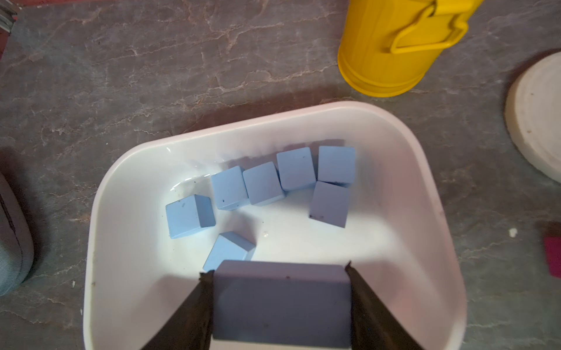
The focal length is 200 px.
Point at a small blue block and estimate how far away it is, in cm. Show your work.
Position in the image: (190, 214)
Edges: (185, 198), (194, 233)
Apparent span = √((194 − 185)² + (233 − 198)²) = 36 px
Physical span ≈ 3.0 cm
Distance = focal length × physical span ÷ apparent span = 200 × 3.0 ÷ 36 = 16.7 cm
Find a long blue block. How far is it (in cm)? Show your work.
Position in the image: (279, 303)
Edges: (213, 300), (350, 307)
Apparent span = √((350 − 213)² + (307 − 300)²) = 137 px
Physical span ≈ 5.7 cm
Distance = focal length × physical span ÷ apparent span = 200 × 5.7 ÷ 137 = 8.3 cm
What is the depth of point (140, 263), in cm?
18.0
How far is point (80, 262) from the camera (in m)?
0.217
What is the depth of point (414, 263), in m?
0.140
